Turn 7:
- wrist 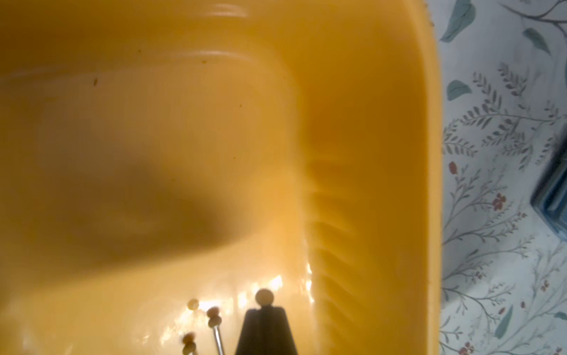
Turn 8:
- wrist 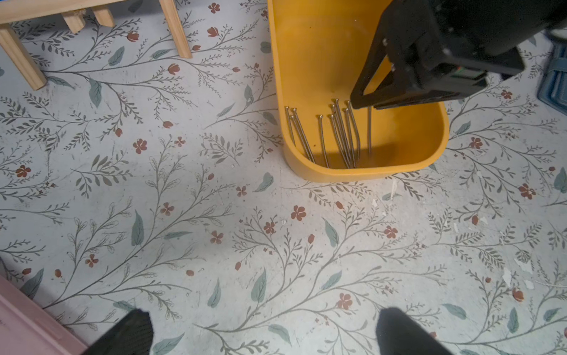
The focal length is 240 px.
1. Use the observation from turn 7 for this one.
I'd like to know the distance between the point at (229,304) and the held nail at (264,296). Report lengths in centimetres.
1.9 centimeters
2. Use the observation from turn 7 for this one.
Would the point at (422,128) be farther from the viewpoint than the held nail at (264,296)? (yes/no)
No
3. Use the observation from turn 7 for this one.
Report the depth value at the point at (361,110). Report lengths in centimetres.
9.0 centimeters
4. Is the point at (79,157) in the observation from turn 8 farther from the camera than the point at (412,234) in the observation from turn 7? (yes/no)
Yes
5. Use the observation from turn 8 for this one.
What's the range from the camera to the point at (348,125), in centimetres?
30.7 centimeters
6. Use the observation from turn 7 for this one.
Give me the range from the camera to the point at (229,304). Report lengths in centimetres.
12.2 centimeters
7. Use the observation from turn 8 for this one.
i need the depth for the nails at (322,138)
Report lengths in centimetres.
29.6 centimeters
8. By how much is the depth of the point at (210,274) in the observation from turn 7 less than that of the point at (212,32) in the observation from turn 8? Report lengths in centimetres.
21.0 centimeters
